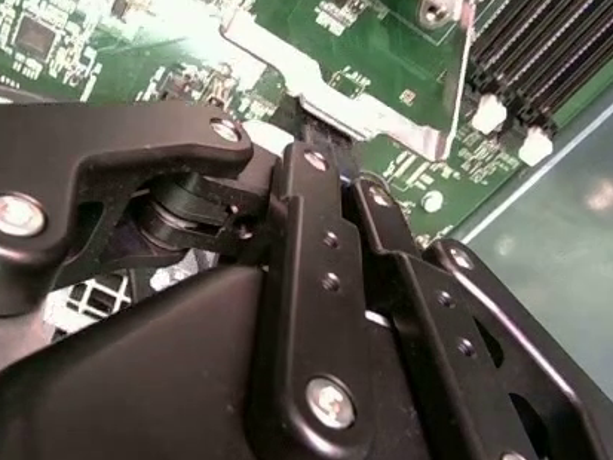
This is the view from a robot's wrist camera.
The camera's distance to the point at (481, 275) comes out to 5 in.
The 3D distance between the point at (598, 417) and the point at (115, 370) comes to 3 in.
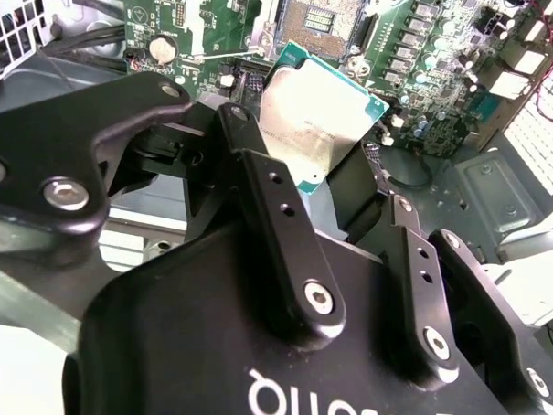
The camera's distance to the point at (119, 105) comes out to 4 in.
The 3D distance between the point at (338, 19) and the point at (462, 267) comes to 9 in.
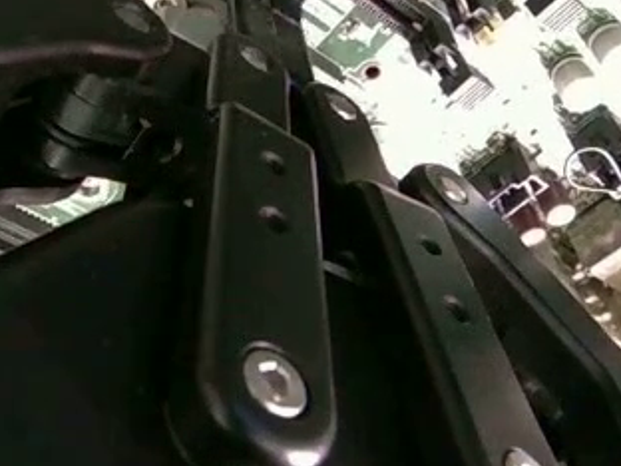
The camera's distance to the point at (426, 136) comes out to 7 in.
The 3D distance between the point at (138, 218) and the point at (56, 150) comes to 1 in.
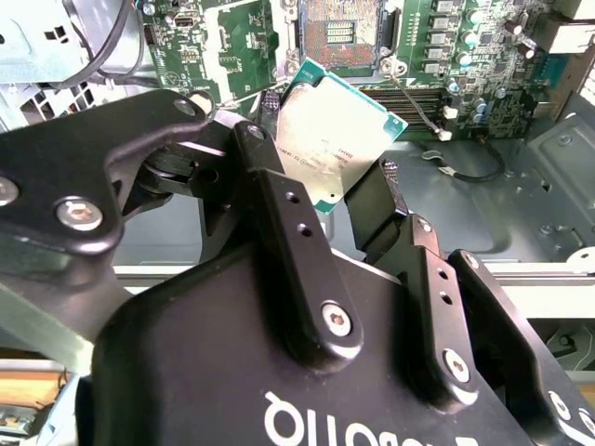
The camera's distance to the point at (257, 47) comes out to 11 in.
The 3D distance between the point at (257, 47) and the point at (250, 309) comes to 10 in.
